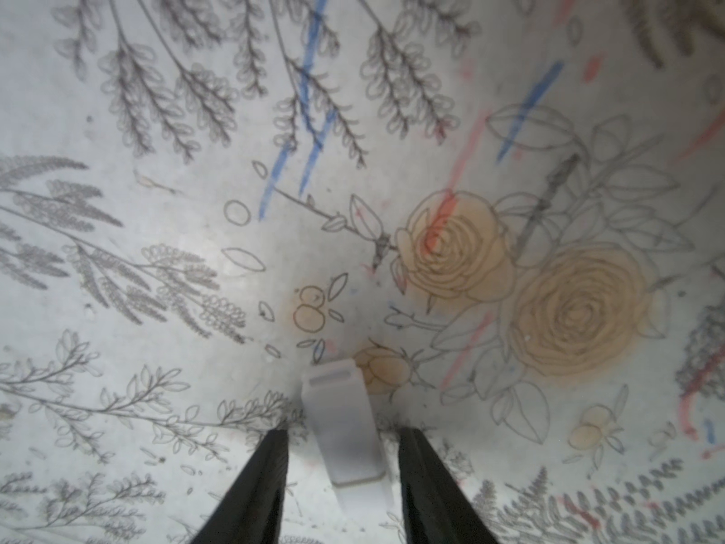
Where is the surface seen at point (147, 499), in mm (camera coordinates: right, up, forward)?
(-78, -77, 106)

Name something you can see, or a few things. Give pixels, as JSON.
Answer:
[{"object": "white usb flash drive", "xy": [343, 424]}]

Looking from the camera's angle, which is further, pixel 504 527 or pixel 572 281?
pixel 504 527

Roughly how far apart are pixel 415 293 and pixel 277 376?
4.7cm

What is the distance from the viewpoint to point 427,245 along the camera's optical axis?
8.1 centimetres

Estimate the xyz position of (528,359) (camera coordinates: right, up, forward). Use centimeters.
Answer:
(4.9, -2.4, 9.4)

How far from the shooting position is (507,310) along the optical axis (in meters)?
0.088

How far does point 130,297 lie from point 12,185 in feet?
0.119

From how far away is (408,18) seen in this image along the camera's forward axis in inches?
2.54

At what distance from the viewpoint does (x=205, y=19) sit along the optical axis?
0.062m

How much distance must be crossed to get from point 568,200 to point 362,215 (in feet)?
0.169

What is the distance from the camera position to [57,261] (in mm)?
76

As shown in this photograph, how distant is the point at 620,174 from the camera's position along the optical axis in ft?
0.256

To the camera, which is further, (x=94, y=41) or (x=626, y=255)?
(x=626, y=255)

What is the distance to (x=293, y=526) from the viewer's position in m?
0.114

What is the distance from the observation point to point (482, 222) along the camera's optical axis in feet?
0.261

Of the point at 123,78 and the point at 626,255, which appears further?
the point at 626,255

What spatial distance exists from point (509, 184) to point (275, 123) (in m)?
0.058
